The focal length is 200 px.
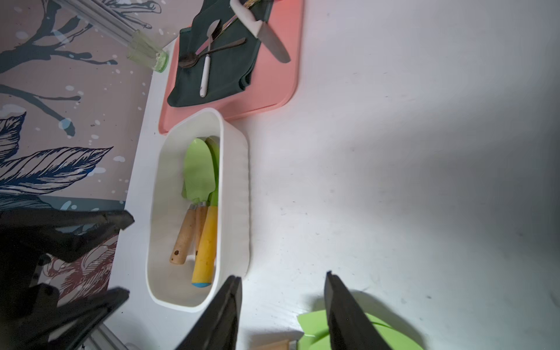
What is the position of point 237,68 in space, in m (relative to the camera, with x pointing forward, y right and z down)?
(0.357, -0.077, -0.178)

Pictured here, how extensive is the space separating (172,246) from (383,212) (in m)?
0.309

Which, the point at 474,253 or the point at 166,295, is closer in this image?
the point at 474,253

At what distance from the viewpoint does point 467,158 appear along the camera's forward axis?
0.170m

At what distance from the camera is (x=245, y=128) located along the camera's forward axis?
325 mm

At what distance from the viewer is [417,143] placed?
192 millimetres

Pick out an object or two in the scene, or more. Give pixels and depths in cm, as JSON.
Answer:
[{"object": "yellow handle", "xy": [205, 242], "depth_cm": 27.2}]

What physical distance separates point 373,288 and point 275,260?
112 mm

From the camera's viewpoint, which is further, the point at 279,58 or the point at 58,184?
the point at 58,184

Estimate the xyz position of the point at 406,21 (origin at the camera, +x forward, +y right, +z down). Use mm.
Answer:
(221, 143, -160)

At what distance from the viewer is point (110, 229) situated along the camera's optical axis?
0.629 feet

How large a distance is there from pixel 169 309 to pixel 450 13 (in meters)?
0.538

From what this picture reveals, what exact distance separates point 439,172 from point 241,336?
28.6 cm

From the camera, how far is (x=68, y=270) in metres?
0.476

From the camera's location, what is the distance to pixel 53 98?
462 mm

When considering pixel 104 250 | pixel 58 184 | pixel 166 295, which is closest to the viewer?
pixel 166 295

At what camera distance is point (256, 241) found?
26.8 centimetres

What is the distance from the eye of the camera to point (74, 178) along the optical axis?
48.7cm
